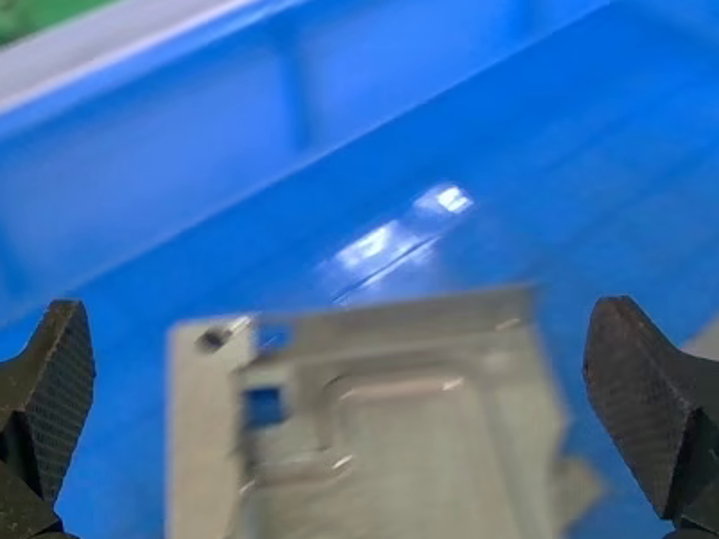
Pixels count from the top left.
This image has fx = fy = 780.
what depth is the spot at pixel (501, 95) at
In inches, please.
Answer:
15.0
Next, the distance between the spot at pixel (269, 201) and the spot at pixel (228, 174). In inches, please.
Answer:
0.9
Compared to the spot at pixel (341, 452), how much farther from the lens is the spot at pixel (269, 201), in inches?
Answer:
3.9
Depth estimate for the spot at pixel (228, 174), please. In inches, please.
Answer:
12.5
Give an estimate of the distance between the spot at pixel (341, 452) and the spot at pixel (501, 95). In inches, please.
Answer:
8.5
